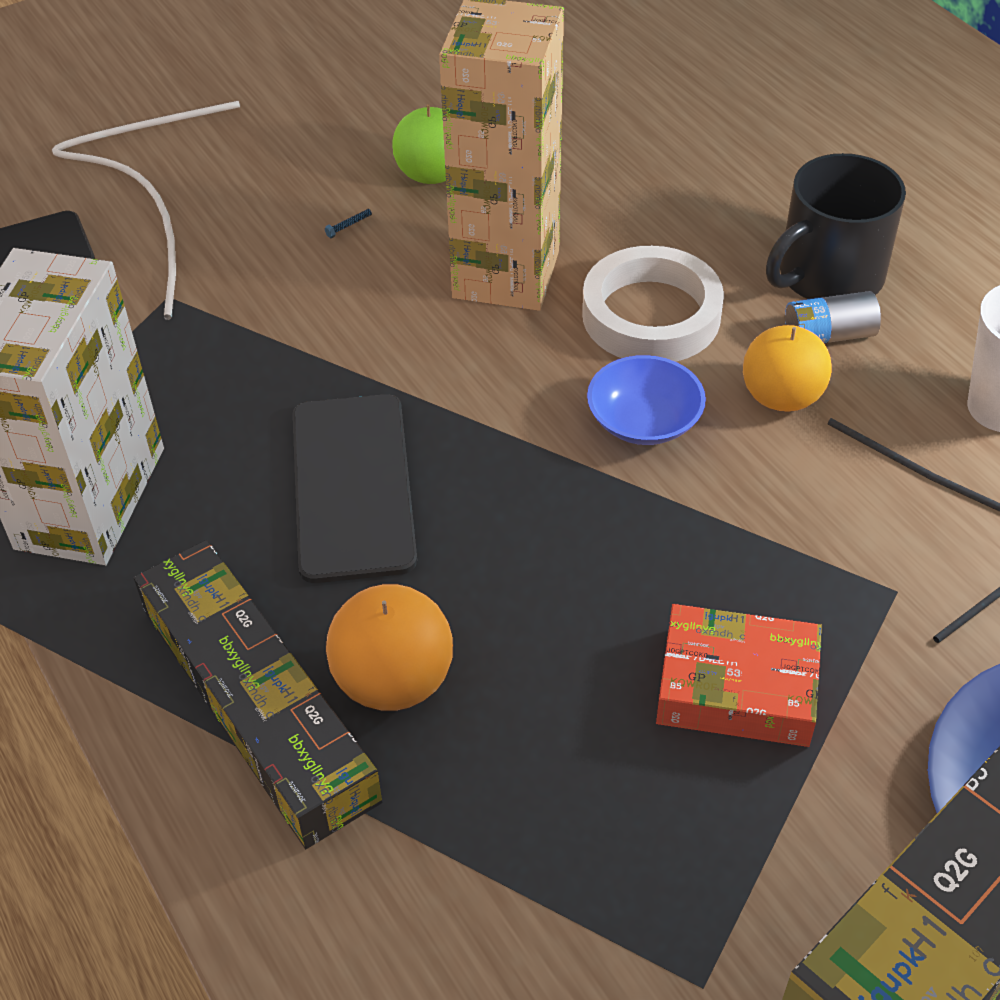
**Question:** How distant is the box at pixel (x=740, y=675) from the mug at pixel (x=833, y=242) in millimetres? No need to be exact. Digits only.
**Answer:** 366

**Question:** From where the camera is, is the box at pixel (x=740, y=675) the more distant one compared to the mug at pixel (x=833, y=242)? Yes or no?
**Answer:** No

**Question:** Estimate the distance from the camera to the surface at (x=567, y=181). (Unit: millimetres) No need to be exact. Digits only.
**Answer:** 1222

**Question:** Report the depth value at the surface at (x=972, y=739). (Unit: millimetres) No need to be exact. Digits only.
**Answer:** 864

**Question:** please estimate depth for the surface at (x=434, y=134)
(Unit: millimetres) No need to be exact. Digits only.
**Answer:** 1180

**Question:** What distance is there between the surface at (x=355, y=457) and the surface at (x=338, y=557) in millimetres? No need to be exact. Digits only.
**Answer:** 87

